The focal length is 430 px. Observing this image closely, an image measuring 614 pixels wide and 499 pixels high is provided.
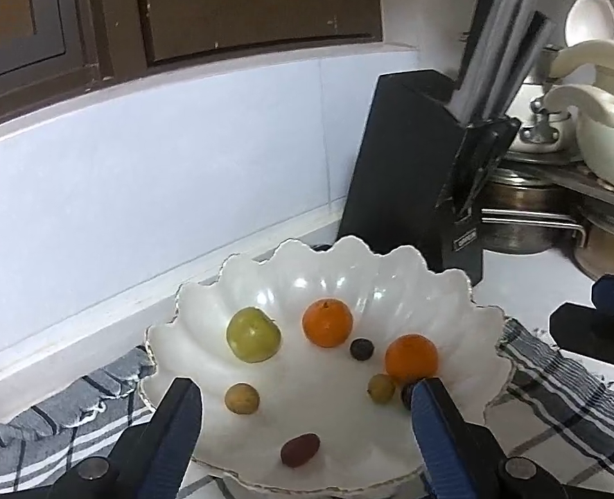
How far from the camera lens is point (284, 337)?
403 millimetres

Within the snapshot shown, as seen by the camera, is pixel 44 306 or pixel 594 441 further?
pixel 44 306

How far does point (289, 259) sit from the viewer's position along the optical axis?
0.43 m

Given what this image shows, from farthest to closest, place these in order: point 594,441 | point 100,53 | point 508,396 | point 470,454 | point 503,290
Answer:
point 503,290
point 100,53
point 508,396
point 594,441
point 470,454

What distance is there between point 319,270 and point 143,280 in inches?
7.17

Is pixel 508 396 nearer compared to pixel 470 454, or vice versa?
pixel 470 454

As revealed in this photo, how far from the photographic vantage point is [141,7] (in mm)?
371

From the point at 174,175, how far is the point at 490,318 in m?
0.32

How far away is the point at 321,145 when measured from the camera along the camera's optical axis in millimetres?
507

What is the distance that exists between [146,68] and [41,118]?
0.14 metres

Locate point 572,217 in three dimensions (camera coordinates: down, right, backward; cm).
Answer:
(-4.6, 33.6, -46.5)

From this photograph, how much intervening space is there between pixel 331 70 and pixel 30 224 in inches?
14.36

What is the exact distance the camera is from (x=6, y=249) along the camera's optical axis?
1.017 feet

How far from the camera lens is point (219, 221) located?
0.45 m

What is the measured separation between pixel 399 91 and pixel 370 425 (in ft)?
0.95

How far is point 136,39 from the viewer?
0.38m

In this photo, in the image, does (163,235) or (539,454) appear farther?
(163,235)

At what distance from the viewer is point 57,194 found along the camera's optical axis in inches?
12.91

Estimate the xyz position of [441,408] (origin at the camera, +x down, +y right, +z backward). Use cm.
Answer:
(3.9, 3.4, -9.6)

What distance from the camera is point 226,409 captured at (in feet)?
1.06

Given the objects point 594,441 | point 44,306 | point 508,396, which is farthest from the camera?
point 44,306

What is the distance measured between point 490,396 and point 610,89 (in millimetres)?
338

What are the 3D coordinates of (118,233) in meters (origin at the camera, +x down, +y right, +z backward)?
(-0.017, -0.181, -0.382)
